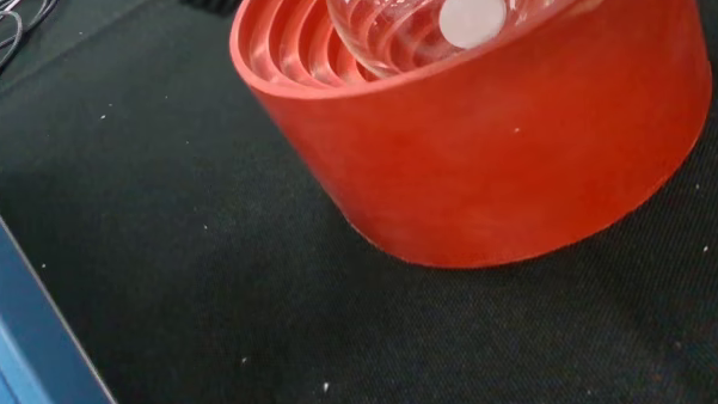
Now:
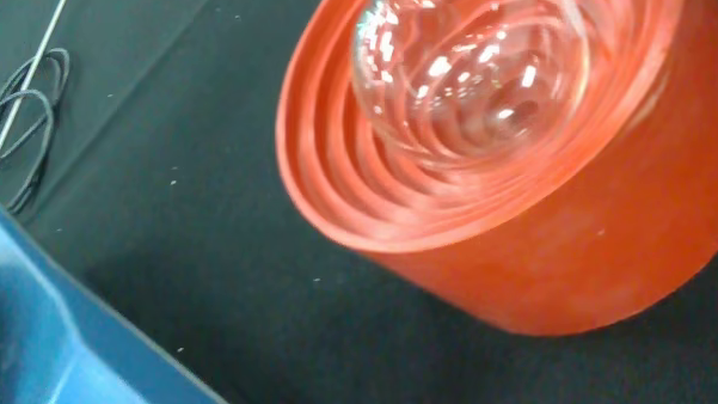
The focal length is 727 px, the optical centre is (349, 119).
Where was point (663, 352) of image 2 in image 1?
[500, 352]
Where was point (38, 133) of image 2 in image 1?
[1, 51]
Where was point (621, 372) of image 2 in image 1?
[453, 364]
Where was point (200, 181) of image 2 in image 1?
[129, 119]
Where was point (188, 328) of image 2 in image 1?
[59, 247]
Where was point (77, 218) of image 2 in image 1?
[1, 130]
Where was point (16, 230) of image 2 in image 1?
out of view
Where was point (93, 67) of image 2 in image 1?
[77, 6]
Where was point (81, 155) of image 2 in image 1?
[31, 78]
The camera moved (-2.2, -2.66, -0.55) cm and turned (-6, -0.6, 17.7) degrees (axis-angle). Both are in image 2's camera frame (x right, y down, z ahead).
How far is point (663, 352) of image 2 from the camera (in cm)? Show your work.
Same point in image 1: (500, 352)
Lens distortion: small
Without the rotation = (500, 352) rotated by (6, 0.6, -17.7) degrees = (555, 216)
Parallax in y = 216 − 352 = -136 px
Pixels from centre = 216 − 119 = 97 px
Depth = (focal length × move down − pixels from centre × move ahead) / parallax = (727 × (-2.66) − 97 × (-0.55)) / (-136) = (-1933.82 − (-53.35)) / (-136) = -1880.47 / (-136) = 13.8 cm
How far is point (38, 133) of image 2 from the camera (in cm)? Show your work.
Same point in image 1: (1, 51)
Lens distortion: small
Without the rotation = (1, 51) rotated by (6, 0.6, -17.7) degrees = (-8, 84)
Parallax in y = 84 − 133 = -49 px
Pixels from centre = 84 − 119 = -35 px
Depth = (focal length × move down − pixels from centre × move ahead) / parallax = (727 × (-2.66) − (-35) × (-0.55)) / (-49) = (-1933.82 − 19.25) / (-49) = -1953.07 / (-49) = 39.9 cm
